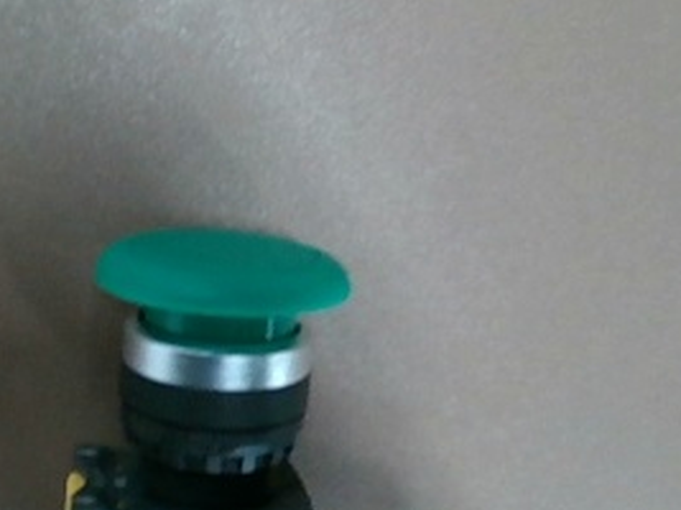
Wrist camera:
Is the spot at pixel x=593, y=205 at less than 0.08 m from the camera? no
How far from the camera would you say the spot at pixel x=212, y=261 is? Give it in metres. A rough figure will do. Digits only. 0.14
Judging from the image, how far is the spot at pixel x=248, y=335 from the button at x=205, y=485? Give it in metres. A rough figure will do. Digits only. 0.02
the depth at the button at x=205, y=485? Give it in metres. A rough figure will do. Digits only. 0.15
Which has the larger distance to the camera, the spot at pixel x=422, y=14 or the spot at pixel x=248, y=335? spot at pixel x=422, y=14
Tell me how far into the scene the spot at pixel x=345, y=342 sits, measured from the camera. Give it in metres. A rough figure will do. Digits only. 0.17
Verify: the spot at pixel x=603, y=444 has smaller depth from the camera than the spot at pixel x=210, y=93. no
